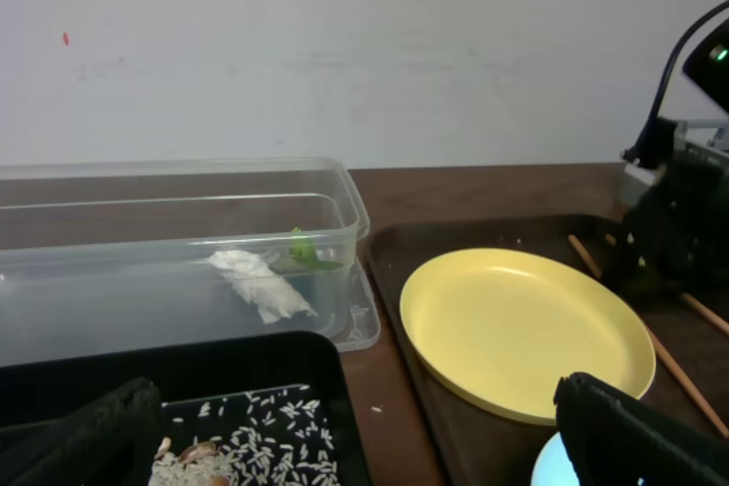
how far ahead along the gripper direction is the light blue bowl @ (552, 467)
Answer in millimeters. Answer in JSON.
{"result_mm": 70}
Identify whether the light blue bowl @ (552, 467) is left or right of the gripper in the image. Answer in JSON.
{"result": "right"}
